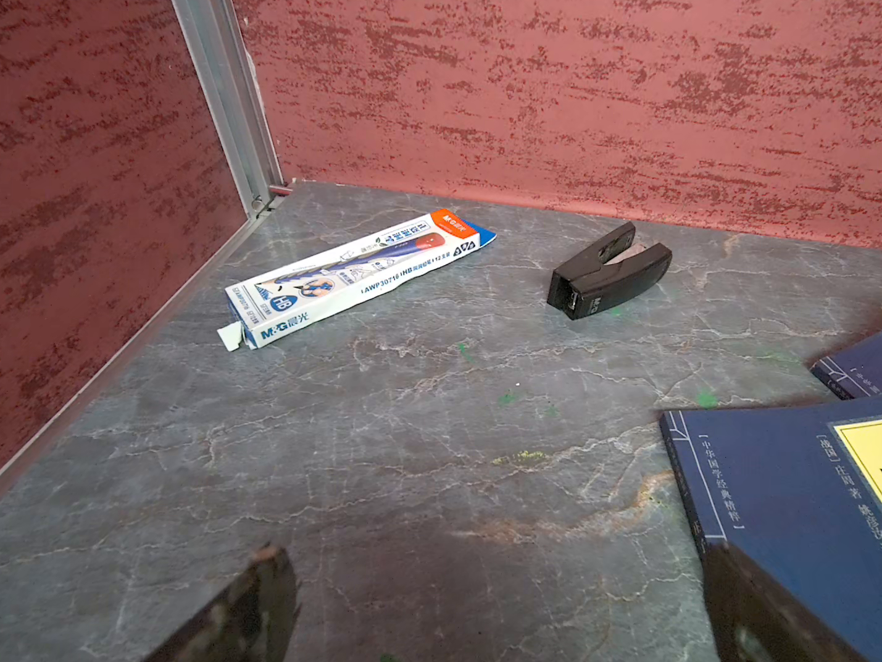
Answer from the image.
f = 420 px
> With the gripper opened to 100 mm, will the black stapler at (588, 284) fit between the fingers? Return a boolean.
true
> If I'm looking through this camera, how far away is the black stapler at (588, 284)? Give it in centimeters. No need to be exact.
Relative to the camera, the black stapler at (588, 284) sits at a depth of 29 cm.
